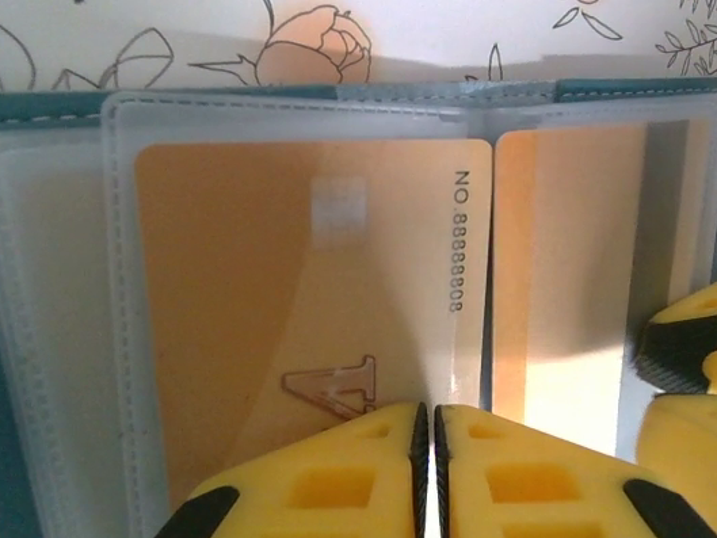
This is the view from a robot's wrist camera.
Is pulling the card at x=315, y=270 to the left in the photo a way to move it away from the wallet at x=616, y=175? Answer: yes
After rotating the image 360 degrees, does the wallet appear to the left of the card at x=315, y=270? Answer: no
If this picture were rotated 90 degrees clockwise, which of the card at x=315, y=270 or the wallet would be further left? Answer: the card
